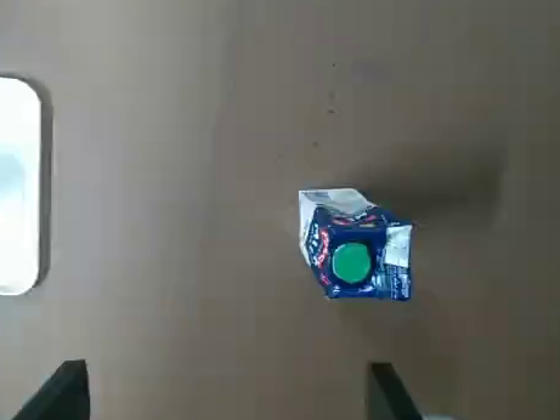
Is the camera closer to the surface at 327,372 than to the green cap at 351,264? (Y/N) N
